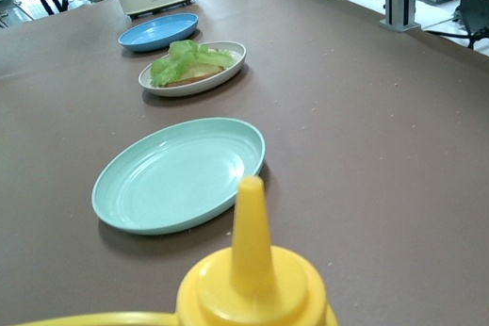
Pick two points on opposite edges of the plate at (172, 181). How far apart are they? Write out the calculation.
Real size ≈ 19.2 cm
Edges: (94, 209), (264, 145)
Size in pixels = √((264 - 94)² + (209 - 145)²) = 182 px
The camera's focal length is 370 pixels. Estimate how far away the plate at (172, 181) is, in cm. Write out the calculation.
Depth = focal length · real size / size in pixels = 370 · 19.2 / 182 = 39.0 cm
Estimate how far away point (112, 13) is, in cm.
125.3
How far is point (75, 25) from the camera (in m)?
1.214
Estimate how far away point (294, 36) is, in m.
0.743
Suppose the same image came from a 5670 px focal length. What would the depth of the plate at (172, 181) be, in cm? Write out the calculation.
Depth = focal length · real size / size in pixels = 5670 · 19.2 / 182 = 598.2 cm
